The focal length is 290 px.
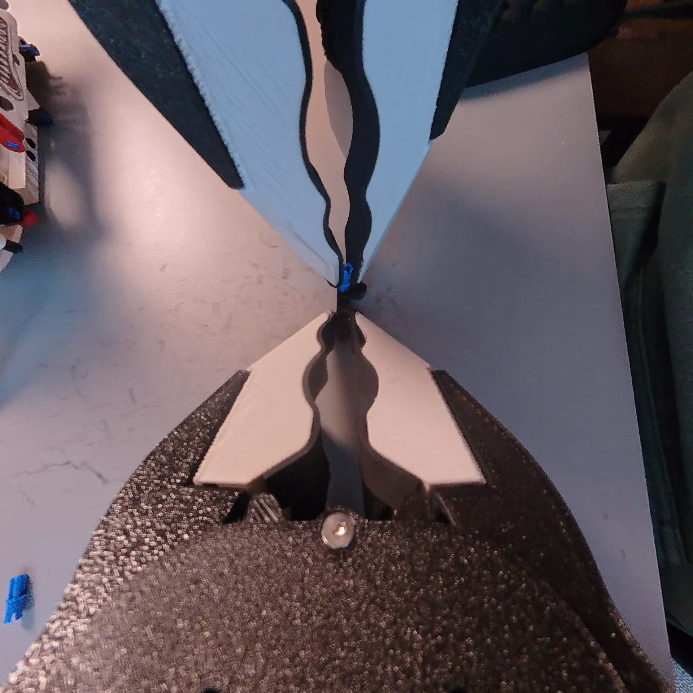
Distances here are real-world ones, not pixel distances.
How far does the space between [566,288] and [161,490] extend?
20.3cm

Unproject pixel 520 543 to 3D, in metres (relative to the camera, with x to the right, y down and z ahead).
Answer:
(0.032, 0.037, 0.054)

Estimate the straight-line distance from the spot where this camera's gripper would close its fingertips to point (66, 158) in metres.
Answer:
0.18

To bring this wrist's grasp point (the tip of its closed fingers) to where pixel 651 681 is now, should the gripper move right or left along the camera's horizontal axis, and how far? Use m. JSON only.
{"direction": "right", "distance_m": 0.042}

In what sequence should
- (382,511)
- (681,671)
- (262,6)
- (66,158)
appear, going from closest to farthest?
(262,6), (382,511), (66,158), (681,671)

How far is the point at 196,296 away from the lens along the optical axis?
153 millimetres

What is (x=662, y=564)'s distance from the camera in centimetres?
15.2

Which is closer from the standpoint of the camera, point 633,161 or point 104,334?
point 104,334

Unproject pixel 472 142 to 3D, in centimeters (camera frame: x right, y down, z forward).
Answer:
(7.8, -12.6, 17.9)

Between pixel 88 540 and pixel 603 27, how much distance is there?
0.41 metres

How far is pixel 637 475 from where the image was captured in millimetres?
147

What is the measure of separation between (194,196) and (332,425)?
5.79 inches

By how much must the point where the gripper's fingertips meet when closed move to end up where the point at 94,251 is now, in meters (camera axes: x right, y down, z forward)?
(-0.134, -0.036, 0.001)

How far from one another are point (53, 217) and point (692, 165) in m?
0.32

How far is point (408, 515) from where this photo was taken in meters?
0.06

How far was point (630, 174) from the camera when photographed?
0.579 feet

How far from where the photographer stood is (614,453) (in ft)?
0.49

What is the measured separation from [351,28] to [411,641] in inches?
4.49

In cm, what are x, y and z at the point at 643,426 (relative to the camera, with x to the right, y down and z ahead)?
(15.8, 4.3, 15.5)

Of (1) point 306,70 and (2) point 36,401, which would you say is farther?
(2) point 36,401

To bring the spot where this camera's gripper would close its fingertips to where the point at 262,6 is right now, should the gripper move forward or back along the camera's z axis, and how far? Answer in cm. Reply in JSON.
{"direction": "back", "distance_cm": 9.6}

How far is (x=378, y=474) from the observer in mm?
72

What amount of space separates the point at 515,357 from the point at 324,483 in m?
0.12

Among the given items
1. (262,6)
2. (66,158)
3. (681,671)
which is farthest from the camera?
(681,671)

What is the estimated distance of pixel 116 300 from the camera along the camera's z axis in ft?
0.49

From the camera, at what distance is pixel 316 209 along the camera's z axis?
0.10 m
